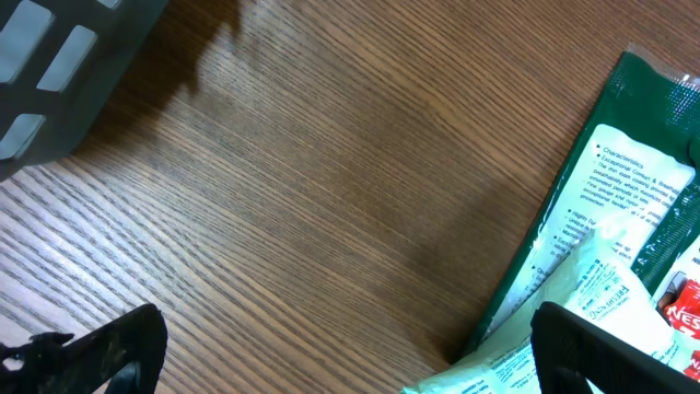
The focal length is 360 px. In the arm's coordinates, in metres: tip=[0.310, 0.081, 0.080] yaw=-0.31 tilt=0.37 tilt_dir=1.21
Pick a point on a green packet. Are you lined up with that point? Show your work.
Green packet: at (626, 175)
Where the gripper would land: (345, 248)
Gap right in the picture ~ 0.138 m
Gap up in the picture ~ 0.040 m
Picture right, in the arm's axes = (cos(yaw), sin(yaw)) = (cos(-0.31), sin(-0.31)) = (0.952, -0.305)
Picture up, in the arm's axes = (-sin(yaw), cos(yaw)) = (0.305, 0.952)
Move = gap right * picture right + gap up * picture up = 0.138 * (0.952, -0.305) + 0.040 * (0.305, 0.952) = (0.144, -0.004) m
New position = tip + move = (0.310, 0.081) + (0.144, -0.004) = (0.454, 0.077) m
Length of the move = sqrt(0.144**2 + (-0.004)**2) = 0.144 m
Lined up (within 0.02 m)? 0.144 >= 0.02, so no
